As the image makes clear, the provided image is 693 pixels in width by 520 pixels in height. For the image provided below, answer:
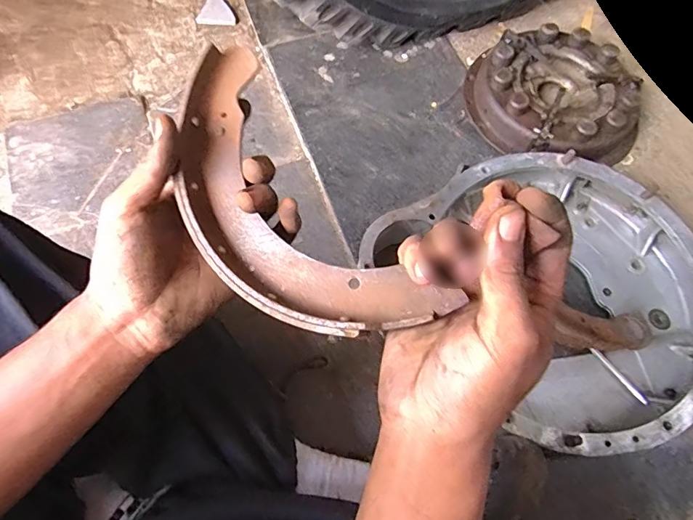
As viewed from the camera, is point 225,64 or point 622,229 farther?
point 622,229

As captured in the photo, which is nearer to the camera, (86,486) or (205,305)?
(205,305)

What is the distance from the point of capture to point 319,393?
550 millimetres

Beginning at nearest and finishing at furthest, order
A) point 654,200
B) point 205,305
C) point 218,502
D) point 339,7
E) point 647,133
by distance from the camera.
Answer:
point 205,305 < point 218,502 < point 654,200 < point 339,7 < point 647,133

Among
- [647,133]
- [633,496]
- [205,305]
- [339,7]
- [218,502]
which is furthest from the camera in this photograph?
[647,133]

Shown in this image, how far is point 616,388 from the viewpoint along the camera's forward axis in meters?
0.524

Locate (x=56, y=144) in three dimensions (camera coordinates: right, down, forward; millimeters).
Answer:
(-424, -169, 679)

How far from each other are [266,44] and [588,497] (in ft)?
2.503

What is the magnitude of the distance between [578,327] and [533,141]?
0.263 m

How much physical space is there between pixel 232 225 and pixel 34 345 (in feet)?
0.470

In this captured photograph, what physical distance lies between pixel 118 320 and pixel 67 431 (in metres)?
0.082

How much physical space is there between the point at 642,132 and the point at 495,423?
663mm

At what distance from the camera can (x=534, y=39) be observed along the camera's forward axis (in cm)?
70.5

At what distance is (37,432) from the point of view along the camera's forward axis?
283 mm

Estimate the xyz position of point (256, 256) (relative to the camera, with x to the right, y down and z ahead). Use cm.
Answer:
(-5.6, -0.2, 28.8)

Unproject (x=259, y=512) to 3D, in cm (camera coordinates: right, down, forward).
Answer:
(-6.7, 19.4, 35.6)

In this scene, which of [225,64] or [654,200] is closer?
[225,64]

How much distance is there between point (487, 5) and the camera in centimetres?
69.8

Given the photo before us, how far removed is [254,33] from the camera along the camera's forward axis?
30.18 inches

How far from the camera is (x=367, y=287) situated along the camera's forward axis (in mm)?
270

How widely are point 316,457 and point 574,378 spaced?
12.12 inches

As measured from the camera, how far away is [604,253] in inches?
23.68

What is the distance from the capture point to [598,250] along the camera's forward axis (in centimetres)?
60.4
